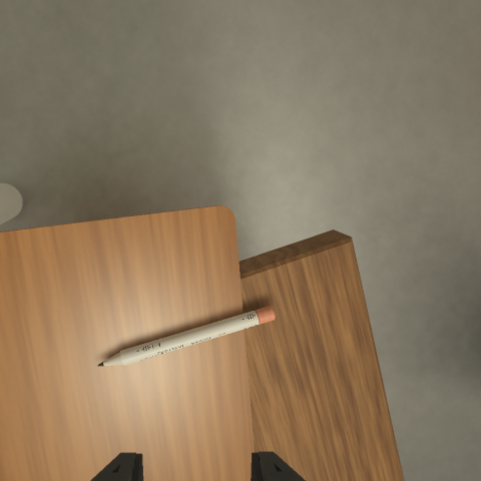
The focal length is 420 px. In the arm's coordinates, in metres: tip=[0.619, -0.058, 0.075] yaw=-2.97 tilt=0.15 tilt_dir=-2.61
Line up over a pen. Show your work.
Pen: at (191, 337)
Spot straight below the gripper: (160, 281)
Gap right in the image ≈ 0.016 m
Gap up in the image ≈ -0.030 m
Image right, in the arm's axes = (cos(yaw), sin(yaw)) = (cos(-2.97), sin(-2.97)) = (-0.985, -0.171)
Image up, in the arm's axes = (-sin(yaw), cos(yaw)) = (0.171, -0.985)
Move = gap right × image right + gap up × image up = 0.016 × (-0.985, -0.171) + (-0.030) × (0.171, -0.985) = (-0.021, 0.027) m
Goal = tip + move = (0.619, -0.058) + (-0.021, 0.027) = (0.598, -0.031) m
Distance to move = √((-0.021)² + 0.027²) = 0.034 m
Already lined up (within 0.02 m)? 0.034 ≥ 0.02, so no
